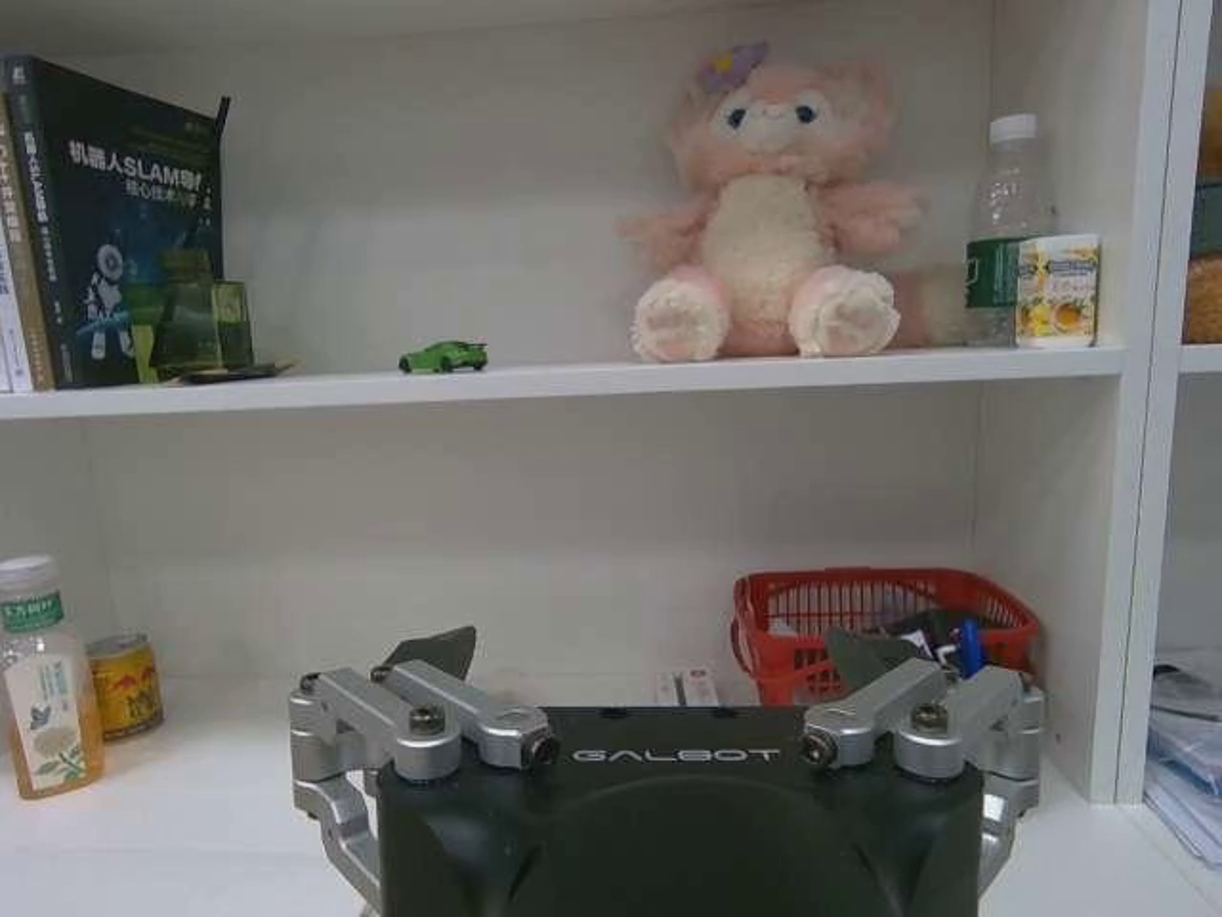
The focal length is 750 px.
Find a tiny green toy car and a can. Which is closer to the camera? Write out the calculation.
Tiny green toy car: at (443, 356), depth ≈ 59.8 cm
Can: at (125, 684), depth ≈ 71.6 cm
Comparison: 59.8 < 71.6
Closer: tiny green toy car
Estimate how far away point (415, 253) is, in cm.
76.7
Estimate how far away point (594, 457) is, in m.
0.790
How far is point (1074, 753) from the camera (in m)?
0.592
